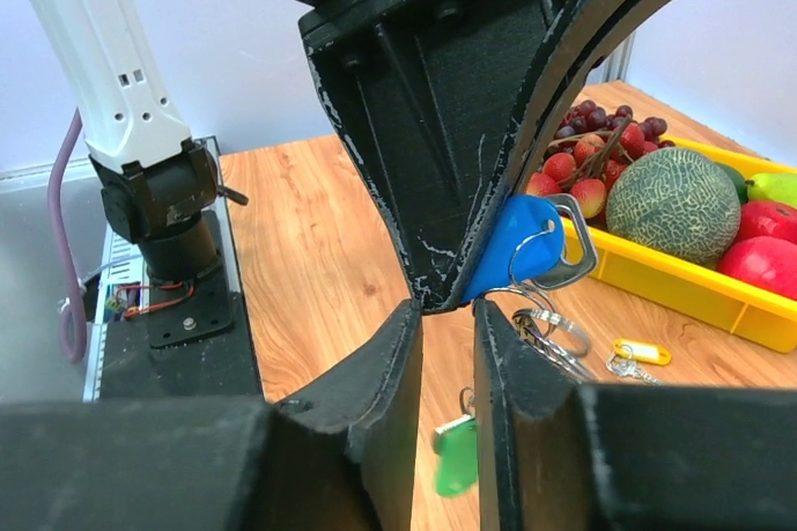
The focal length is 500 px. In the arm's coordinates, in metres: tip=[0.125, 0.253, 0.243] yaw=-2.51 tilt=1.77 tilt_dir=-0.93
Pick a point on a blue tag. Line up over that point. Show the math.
Blue tag: at (529, 212)
Going straight down, the gripper lands at: (427, 313)
Gap right in the picture: about 0.027 m
Gap up in the picture: about 0.004 m
Picture right, in the arm's axes = (cos(yaw), sin(yaw)) = (cos(-2.51), sin(-2.51)) = (-0.807, -0.590)
Picture up, in the arm's axes = (-sin(yaw), cos(yaw)) = (0.590, -0.807)
Move = gap right * picture right + gap up * picture up = 0.027 * (-0.807, -0.590) + 0.004 * (0.590, -0.807) = (-0.019, -0.019) m
New position = tip + move = (0.125, 0.253) + (-0.019, -0.019) = (0.106, 0.234) m
Length of the move = sqrt((-0.019)^2 + (-0.019)^2) = 0.027 m
Lined up before the move (within 0.02 m)? 0.027 >= 0.02, so no
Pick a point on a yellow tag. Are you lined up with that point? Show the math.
Yellow tag: at (648, 353)
Going straight down, the gripper lands at: (427, 313)
Gap right in the picture: about 0.179 m
Gap up in the picture: about 0.177 m (measured parallel to the ground, though from here the point appears below the landing spot)
Picture right, in the arm's axes = (cos(yaw), sin(yaw)) = (cos(-2.51), sin(-2.51)) = (-0.807, -0.590)
Picture up, in the arm's axes = (-sin(yaw), cos(yaw)) = (0.590, -0.807)
Move = gap right * picture right + gap up * picture up = 0.179 * (-0.807, -0.590) + 0.177 * (0.590, -0.807) = (-0.040, -0.248) m
New position = tip + move = (0.125, 0.253) + (-0.040, -0.248) = (0.085, 0.005) m
Length of the move = sqrt((-0.040)^2 + (-0.248)^2) = 0.251 m
Lined up (within 0.02 m)? 0.251 >= 0.02, so no
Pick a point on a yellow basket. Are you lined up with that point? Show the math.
Yellow basket: at (760, 316)
Going straight down, the gripper lands at: (427, 313)
Gap right in the picture: about 0.268 m
Gap up in the picture: about 0.189 m
Picture right, in the arm's axes = (cos(yaw), sin(yaw)) = (cos(-2.51), sin(-2.51)) = (-0.807, -0.590)
Picture up, in the arm's axes = (-sin(yaw), cos(yaw)) = (0.590, -0.807)
Move = gap right * picture right + gap up * picture up = 0.268 * (-0.807, -0.590) + 0.189 * (0.590, -0.807) = (-0.105, -0.311) m
New position = tip + move = (0.125, 0.253) + (-0.105, -0.311) = (0.020, -0.058) m
Length of the move = sqrt((-0.105)^2 + (-0.311)^2) = 0.328 m
Lined up (within 0.02 m)? 0.328 >= 0.02, so no
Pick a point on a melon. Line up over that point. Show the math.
Melon: at (671, 203)
Going straight down, the gripper lands at: (427, 313)
Gap right in the picture: about 0.199 m
Gap up in the picture: about 0.262 m
Picture right, in the arm's axes = (cos(yaw), sin(yaw)) = (cos(-2.51), sin(-2.51)) = (-0.807, -0.590)
Picture up, in the arm's axes = (-sin(yaw), cos(yaw)) = (0.590, -0.807)
Move = gap right * picture right + gap up * picture up = 0.199 * (-0.807, -0.590) + 0.262 * (0.590, -0.807) = (-0.006, -0.329) m
New position = tip + move = (0.125, 0.253) + (-0.006, -0.329) = (0.119, -0.076) m
Length of the move = sqrt((-0.006)^2 + (-0.329)^2) = 0.329 m
Lined up before the move (within 0.02 m)? 0.329 >= 0.02, so no
